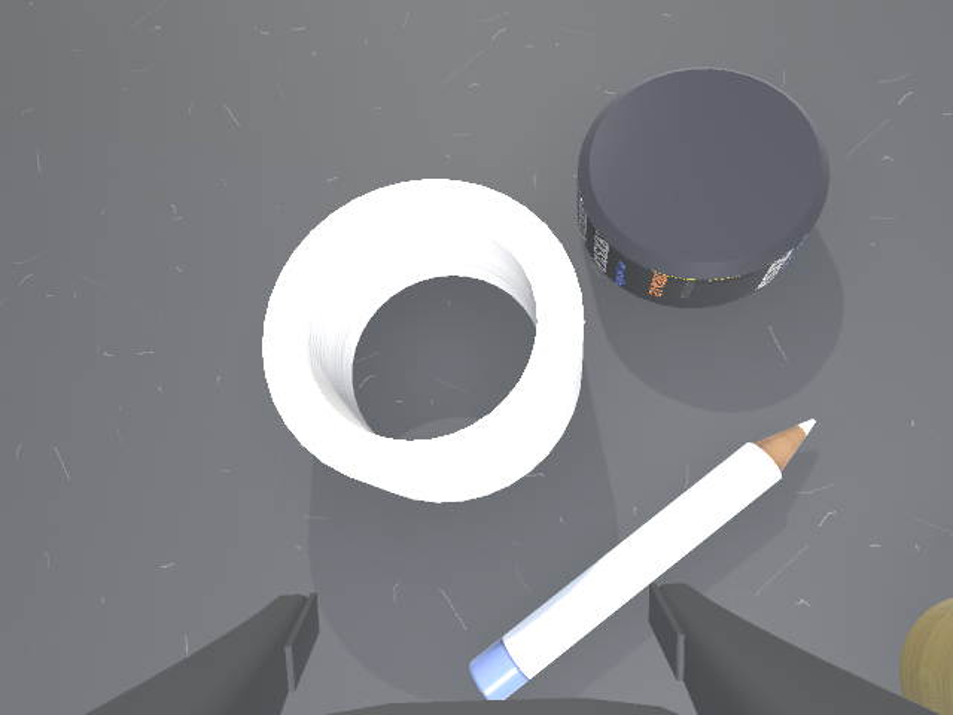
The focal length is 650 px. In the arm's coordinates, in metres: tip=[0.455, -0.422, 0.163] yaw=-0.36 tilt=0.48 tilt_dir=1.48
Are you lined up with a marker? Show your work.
Marker: at (633, 563)
Where the gripper would land: (526, 585)
Offset right in the image ≈ 0.036 m
Offset up in the image ≈ 0.007 m
Image right, in the arm's axes = (cos(yaw), sin(yaw)) = (cos(-0.36), sin(-0.36)) = (0.936, -0.352)
Image up, in the arm's axes = (-sin(yaw), cos(yaw)) = (0.352, 0.936)
Move = offset right × image right + offset up × image up = 0.036 × (0.936, -0.352) + 0.007 × (0.352, 0.936) = (0.036, -0.006) m
Goal = tip + move = (0.455, -0.422) + (0.036, -0.006) = (0.491, -0.428) m
Length of the move = √(0.036² + (-0.006)²) = 0.036 m
Lined up (within 0.02 m)? 0.036 ≥ 0.02, so no
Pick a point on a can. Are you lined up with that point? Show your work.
Can: at (699, 186)
Where the gripper would land: (526, 585)
Offset right in the image ≈ 0.067 m
Offset up in the image ≈ 0.128 m
Image right, in the arm's axes = (cos(yaw), sin(yaw)) = (cos(-0.36), sin(-0.36)) = (0.936, -0.352)
Image up, in the arm's axes = (-sin(yaw), cos(yaw)) = (0.352, 0.936)
Move = offset right × image right + offset up × image up = 0.067 × (0.936, -0.352) + 0.128 × (0.352, 0.936) = (0.108, 0.096) m
Goal = tip + move = (0.455, -0.422) + (0.108, 0.096) = (0.563, -0.326) m
Length of the move = √(0.108² + 0.096²) = 0.144 m
Lined up (within 0.02 m)? 0.144 ≥ 0.02, so no
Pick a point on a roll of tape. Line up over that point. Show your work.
Roll of tape: at (387, 262)
Where the gripper would land: (526, 585)
Offset right in the image ≈ -0.045 m
Offset up in the image ≈ 0.116 m
Image right, in the arm's axes = (cos(yaw), sin(yaw)) = (cos(-0.36), sin(-0.36)) = (0.936, -0.352)
Image up, in the arm's axes = (-sin(yaw), cos(yaw)) = (0.352, 0.936)
Move = offset right × image right + offset up × image up = -0.045 × (0.936, -0.352) + 0.116 × (0.352, 0.936) = (-0.001, 0.124) m
Goal = tip + move = (0.455, -0.422) + (-0.001, 0.124) = (0.454, -0.298) m
Length of the move = √((-0.001)² + 0.124²) = 0.124 m
Already lined up (within 0.02 m)? 0.124 ≥ 0.02, so no
